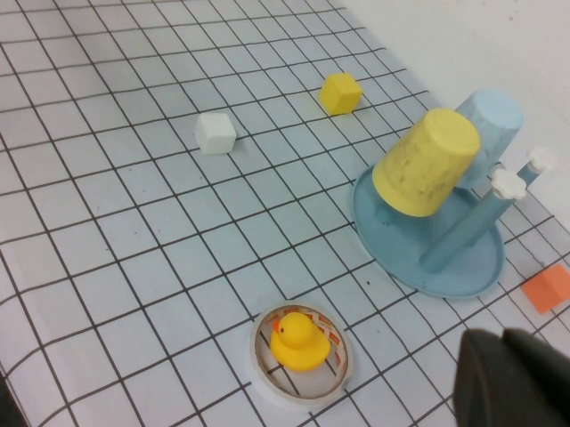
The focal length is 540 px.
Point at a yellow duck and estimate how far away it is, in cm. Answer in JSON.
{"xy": [299, 346], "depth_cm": 43.0}
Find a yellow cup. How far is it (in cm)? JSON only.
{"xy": [416, 175], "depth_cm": 48.4}
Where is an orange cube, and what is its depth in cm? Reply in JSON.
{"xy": [547, 289], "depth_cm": 56.8}
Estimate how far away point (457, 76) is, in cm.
73.0
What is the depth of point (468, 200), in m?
0.640
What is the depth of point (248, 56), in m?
0.676
